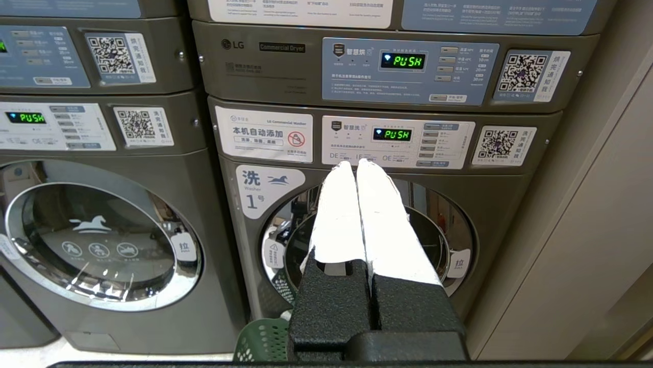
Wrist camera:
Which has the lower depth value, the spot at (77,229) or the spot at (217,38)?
the spot at (217,38)

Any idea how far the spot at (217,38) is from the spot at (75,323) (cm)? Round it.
109 cm

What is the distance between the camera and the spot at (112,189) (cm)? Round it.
77 cm

